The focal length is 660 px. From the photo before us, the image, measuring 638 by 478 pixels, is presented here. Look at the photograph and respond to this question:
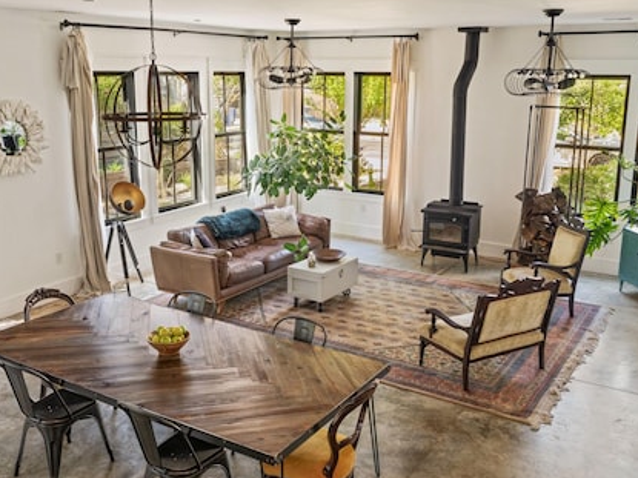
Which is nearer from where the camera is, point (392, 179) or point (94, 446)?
point (94, 446)

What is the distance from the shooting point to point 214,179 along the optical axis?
928cm

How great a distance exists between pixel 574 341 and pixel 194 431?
4.19 meters

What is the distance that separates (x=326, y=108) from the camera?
9.96 m

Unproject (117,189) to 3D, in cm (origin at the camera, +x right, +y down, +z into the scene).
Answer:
(-227, -56, 734)

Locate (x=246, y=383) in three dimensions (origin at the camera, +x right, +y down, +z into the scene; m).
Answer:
(-0.42, 0.84, 3.83)

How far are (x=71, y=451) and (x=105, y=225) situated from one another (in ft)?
12.1

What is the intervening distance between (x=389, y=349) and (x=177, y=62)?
4.72 meters

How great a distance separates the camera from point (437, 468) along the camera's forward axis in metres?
4.30

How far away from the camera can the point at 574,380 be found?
5.50 meters

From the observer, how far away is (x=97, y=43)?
7239mm

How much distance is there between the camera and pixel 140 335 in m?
4.50

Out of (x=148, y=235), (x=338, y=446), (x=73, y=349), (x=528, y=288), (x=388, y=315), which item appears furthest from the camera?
(x=148, y=235)

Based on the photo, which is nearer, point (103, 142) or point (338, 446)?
point (338, 446)

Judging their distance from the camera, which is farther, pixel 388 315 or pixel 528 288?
pixel 388 315

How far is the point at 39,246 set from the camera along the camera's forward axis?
274 inches

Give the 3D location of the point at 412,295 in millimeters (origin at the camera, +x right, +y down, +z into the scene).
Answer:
(1058, 639, 7435)

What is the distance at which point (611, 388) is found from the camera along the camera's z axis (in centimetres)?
539

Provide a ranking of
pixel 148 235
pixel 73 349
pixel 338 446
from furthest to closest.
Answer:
pixel 148 235
pixel 73 349
pixel 338 446

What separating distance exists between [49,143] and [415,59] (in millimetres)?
4964

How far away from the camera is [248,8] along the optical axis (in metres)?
6.14

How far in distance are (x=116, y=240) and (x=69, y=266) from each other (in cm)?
74

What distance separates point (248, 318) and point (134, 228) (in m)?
2.32
